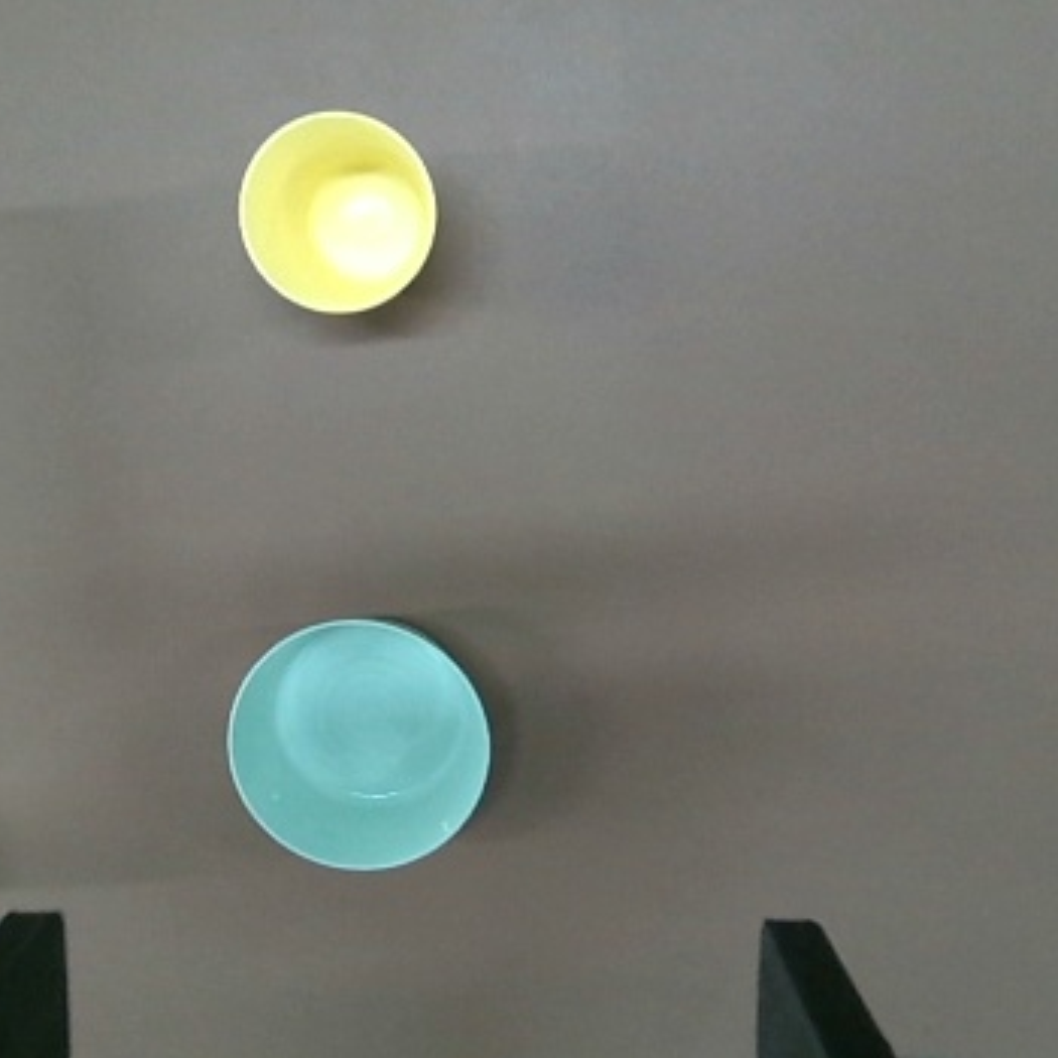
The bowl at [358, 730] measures 123 millimeters across.
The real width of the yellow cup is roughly 87 millimeters.
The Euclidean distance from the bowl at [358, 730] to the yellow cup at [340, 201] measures 257 millimeters.
